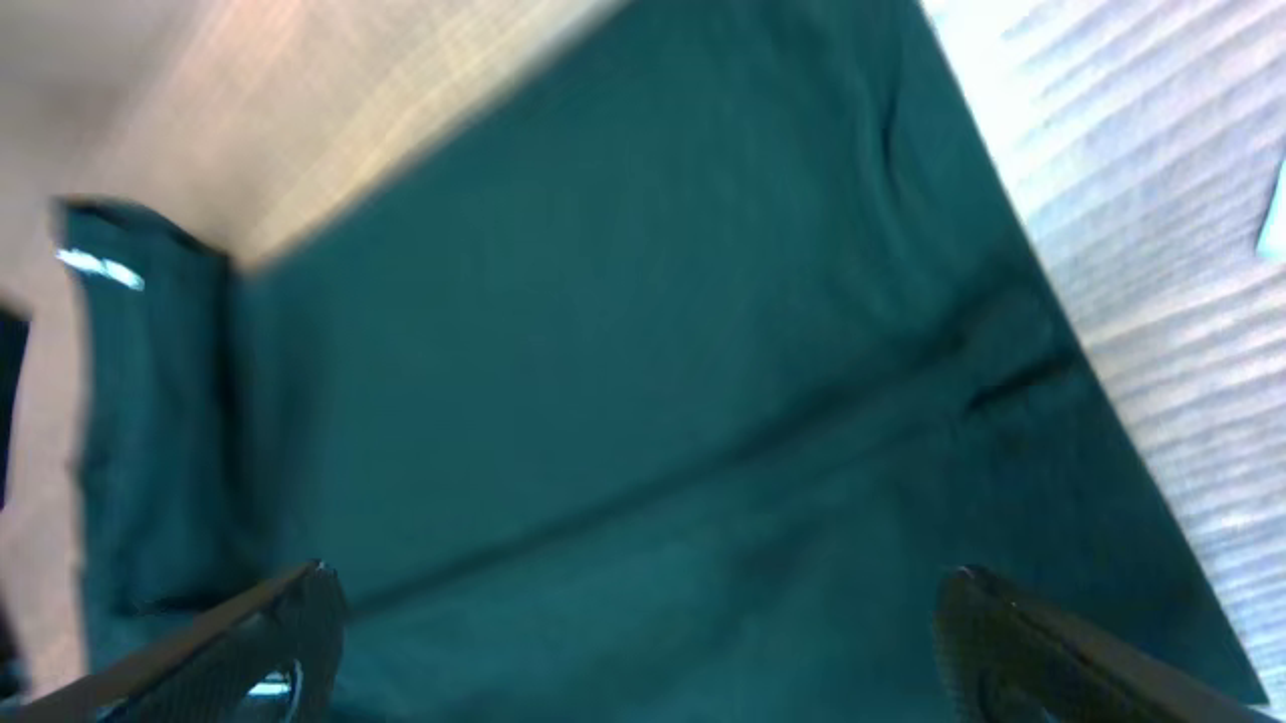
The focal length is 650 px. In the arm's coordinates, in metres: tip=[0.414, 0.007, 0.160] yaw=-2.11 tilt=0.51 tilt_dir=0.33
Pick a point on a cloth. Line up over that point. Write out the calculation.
Cloth: pixel (664, 384)
Spot straight below the gripper: (810, 408)
Error right in the picture ≈ -0.059 m
Error up in the picture ≈ 0.005 m
Picture right, in the arm's axes = (cos(yaw), sin(yaw)) = (cos(-2.11), sin(-2.11)) = (-0.513, -0.858)
Picture up, in the arm's axes = (-sin(yaw), cos(yaw)) = (0.858, -0.513)
Move = error right · picture right + error up · picture up = -0.059 · (-0.513, -0.858) + 0.005 · (0.858, -0.513) = (0.035, 0.048) m
Goal = tip + move = (0.414, 0.007) + (0.035, 0.048) = (0.449, 0.055) m
Distance to move = √(0.035² + 0.048²) = 0.059 m
Already lined up (within 0.02 m)? 0.059 ≥ 0.02, so no
